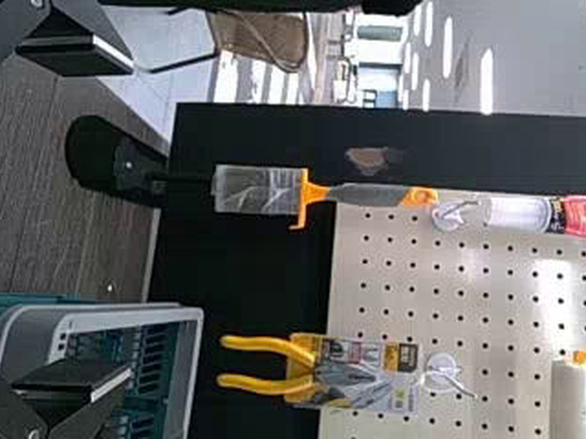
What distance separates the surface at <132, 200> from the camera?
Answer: 52.8 centimetres.
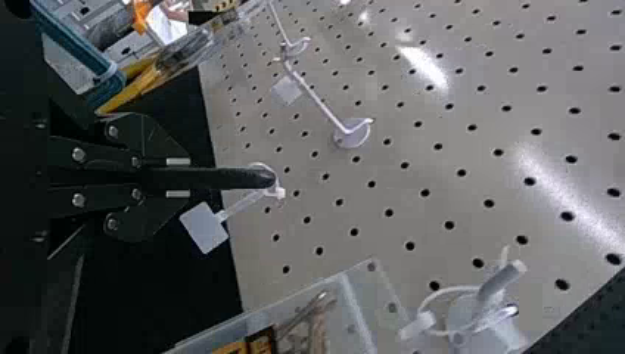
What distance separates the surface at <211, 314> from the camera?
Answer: 26.2 centimetres.
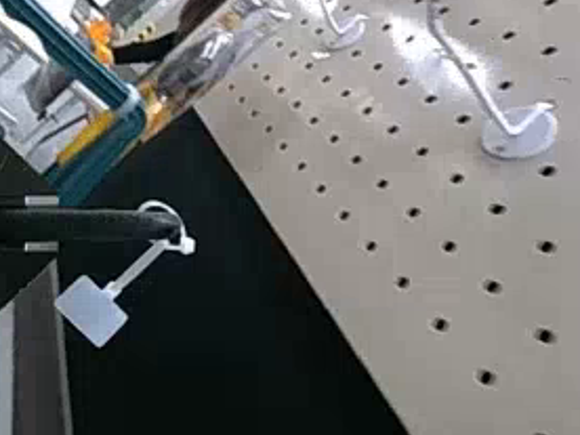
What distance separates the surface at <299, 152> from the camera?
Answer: 33.2 centimetres.
